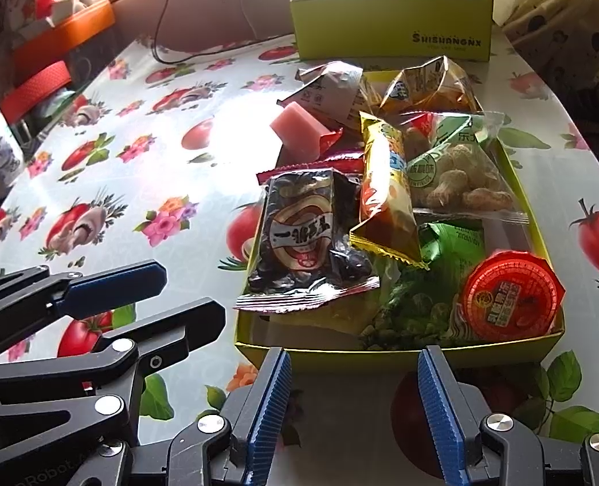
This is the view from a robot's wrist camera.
The distance of the gold packet near (386,194) from the surface at (500,434) is about 11.0 cm.
The red-lidded jelly cup near (514,297) and the dark packet near (305,236) are 10.6 cm apart.
The scene depth at the pink block near (298,127) is 23.4 cm.
The camera sees the red-lidded jelly cup near (514,297) at a depth of 13.3 cm.
The surface at (222,275) and the shallow lime-green tray near (399,356) are 13.3 cm apart.
